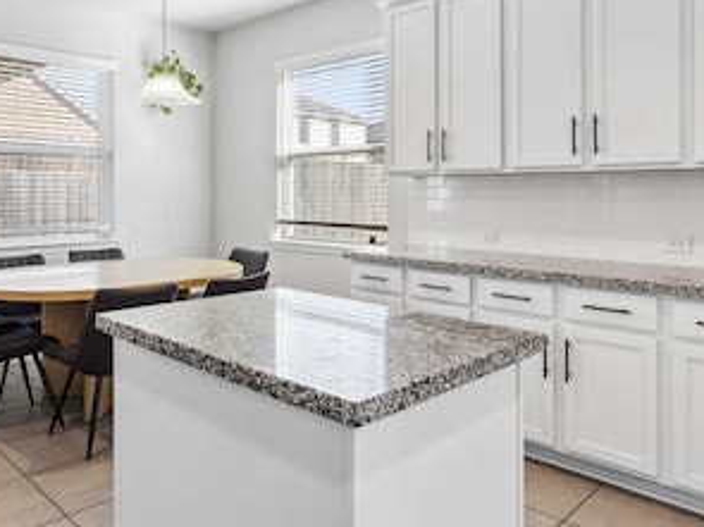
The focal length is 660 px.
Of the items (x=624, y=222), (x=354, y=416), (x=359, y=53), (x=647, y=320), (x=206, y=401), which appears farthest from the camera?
(x=359, y=53)

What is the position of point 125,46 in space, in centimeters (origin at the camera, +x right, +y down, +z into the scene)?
(-187, -179, 516)

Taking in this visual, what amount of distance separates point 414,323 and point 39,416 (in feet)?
9.17

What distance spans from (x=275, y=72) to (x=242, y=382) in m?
4.37

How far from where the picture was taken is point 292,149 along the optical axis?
531 centimetres

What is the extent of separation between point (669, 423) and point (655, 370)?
0.20 meters

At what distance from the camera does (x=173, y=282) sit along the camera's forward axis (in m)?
3.37

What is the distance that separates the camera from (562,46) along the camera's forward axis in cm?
319

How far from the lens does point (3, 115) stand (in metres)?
4.56

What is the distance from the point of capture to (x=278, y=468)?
134 centimetres

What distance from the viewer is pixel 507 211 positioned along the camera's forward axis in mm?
3859

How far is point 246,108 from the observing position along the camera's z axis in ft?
18.3

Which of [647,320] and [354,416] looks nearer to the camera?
[354,416]

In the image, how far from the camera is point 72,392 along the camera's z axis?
13.2 ft

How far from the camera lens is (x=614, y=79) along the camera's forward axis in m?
3.04

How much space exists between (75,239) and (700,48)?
171 inches

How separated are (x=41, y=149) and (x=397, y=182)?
106 inches

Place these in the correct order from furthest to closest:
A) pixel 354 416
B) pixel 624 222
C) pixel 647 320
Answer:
pixel 624 222 → pixel 647 320 → pixel 354 416

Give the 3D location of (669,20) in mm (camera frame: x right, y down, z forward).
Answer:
(1362, -1061, 2841)

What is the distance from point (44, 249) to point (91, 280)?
5.25ft

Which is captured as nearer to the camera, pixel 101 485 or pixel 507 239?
pixel 101 485

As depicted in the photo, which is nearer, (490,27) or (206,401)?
(206,401)

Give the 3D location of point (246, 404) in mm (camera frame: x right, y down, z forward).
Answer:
(-223, 286, 1394)
